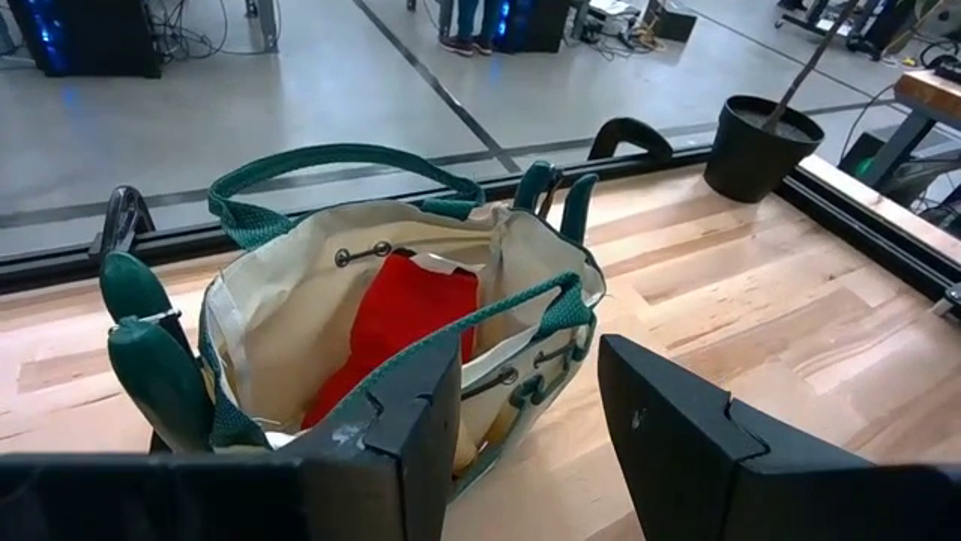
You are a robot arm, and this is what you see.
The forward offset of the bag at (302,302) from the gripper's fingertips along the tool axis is 5.3 in.
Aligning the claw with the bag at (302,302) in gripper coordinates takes 4.1 in to the left and 1.7 in down.
